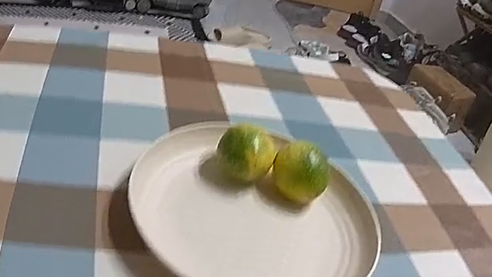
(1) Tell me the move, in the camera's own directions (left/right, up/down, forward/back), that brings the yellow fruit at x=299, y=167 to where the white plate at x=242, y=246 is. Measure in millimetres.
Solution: Left: 50 mm / down: 59 mm / back: 26 mm.
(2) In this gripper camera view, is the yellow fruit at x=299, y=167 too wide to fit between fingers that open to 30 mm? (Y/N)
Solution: Y.
